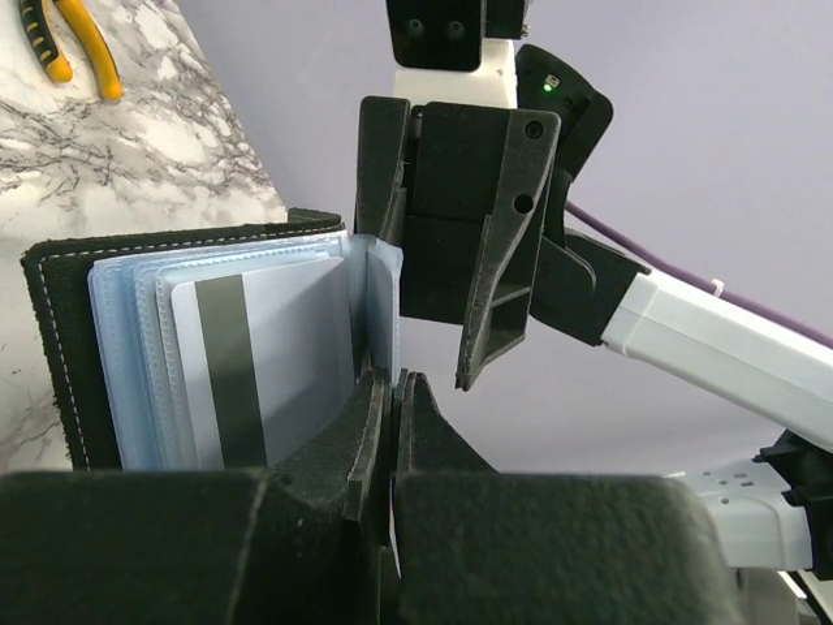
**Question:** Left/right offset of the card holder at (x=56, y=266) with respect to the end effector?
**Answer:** 3.2 in to the left.

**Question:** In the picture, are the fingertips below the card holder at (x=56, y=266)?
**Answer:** Yes.

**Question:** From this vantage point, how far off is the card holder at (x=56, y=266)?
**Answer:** Roughly 4.8 in.

